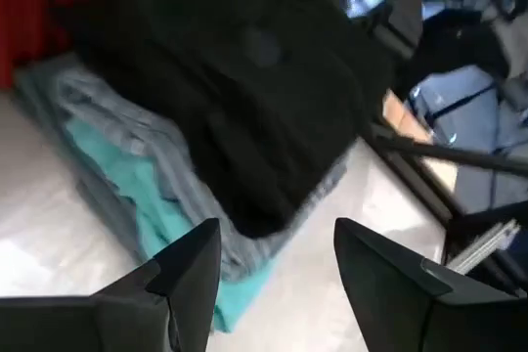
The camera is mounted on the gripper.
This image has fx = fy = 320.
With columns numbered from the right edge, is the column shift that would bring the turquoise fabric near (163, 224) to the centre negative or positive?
negative

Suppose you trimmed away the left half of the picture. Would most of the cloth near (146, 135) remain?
no

